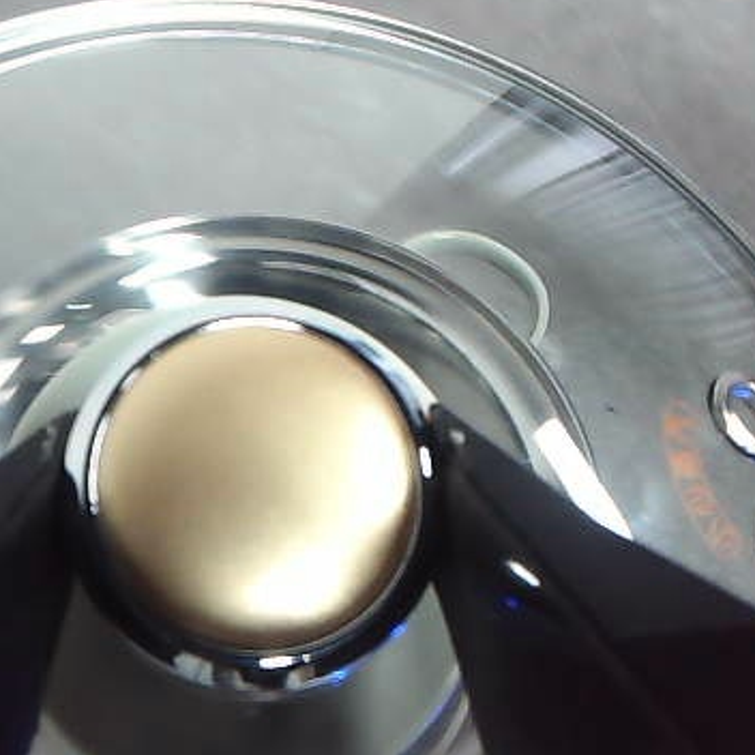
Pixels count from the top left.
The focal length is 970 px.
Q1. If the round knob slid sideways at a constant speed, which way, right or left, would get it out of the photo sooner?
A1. left

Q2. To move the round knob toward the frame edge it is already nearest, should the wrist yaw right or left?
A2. right

